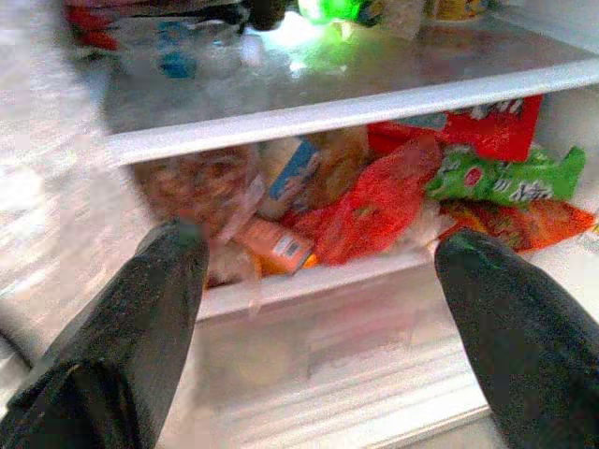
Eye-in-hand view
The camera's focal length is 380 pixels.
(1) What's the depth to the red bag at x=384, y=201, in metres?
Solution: 0.441 metres, roughly.
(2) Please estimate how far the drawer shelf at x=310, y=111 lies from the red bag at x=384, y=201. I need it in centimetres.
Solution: Around 17.5 centimetres, point to point.
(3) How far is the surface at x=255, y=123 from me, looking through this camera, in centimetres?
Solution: The surface at x=255, y=123 sits about 29.1 centimetres away.
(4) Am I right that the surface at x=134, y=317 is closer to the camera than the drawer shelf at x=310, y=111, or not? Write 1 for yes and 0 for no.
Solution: 1
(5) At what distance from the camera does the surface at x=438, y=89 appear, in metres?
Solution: Around 0.340 metres.
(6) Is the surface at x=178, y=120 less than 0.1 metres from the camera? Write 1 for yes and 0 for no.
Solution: 0
